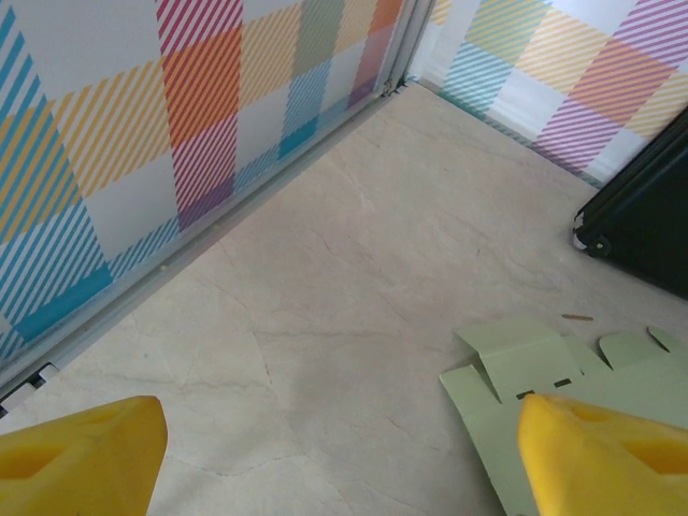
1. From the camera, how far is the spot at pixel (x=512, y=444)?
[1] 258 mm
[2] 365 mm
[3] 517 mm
2
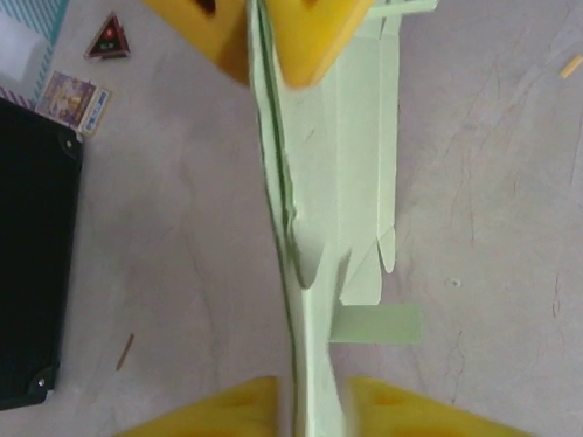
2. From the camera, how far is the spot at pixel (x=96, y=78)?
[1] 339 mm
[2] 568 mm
2
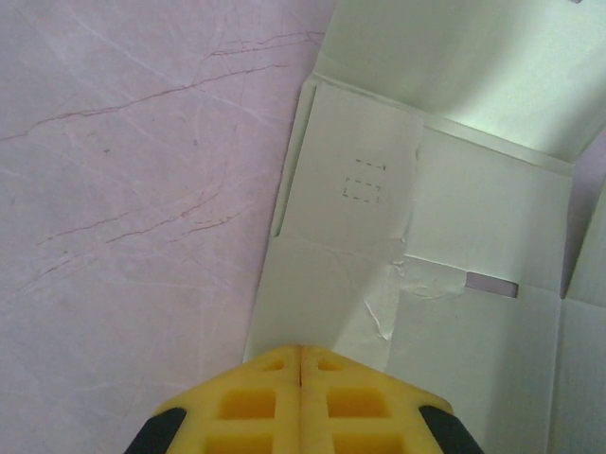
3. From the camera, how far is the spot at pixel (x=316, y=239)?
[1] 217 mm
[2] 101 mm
2
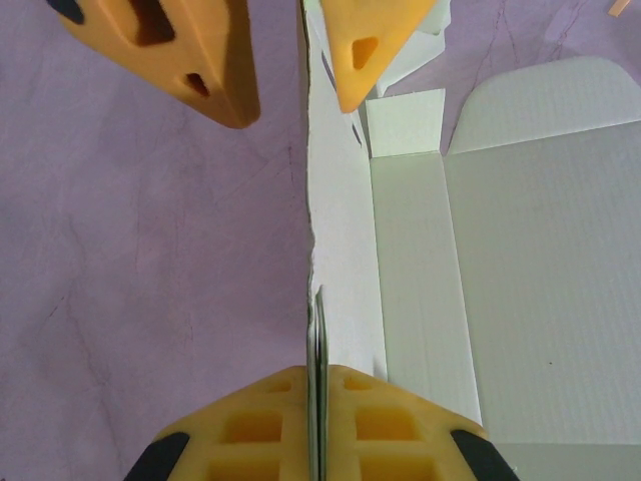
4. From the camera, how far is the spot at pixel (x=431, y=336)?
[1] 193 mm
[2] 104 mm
1
